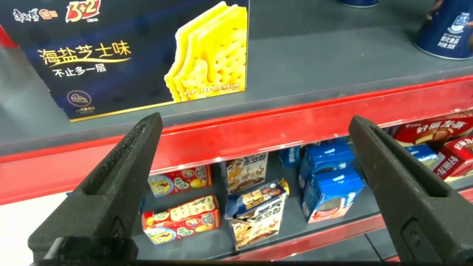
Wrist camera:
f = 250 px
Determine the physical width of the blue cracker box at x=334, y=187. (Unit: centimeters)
~12.6 centimeters
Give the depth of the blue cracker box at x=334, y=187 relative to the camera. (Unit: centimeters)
~48.9 centimeters
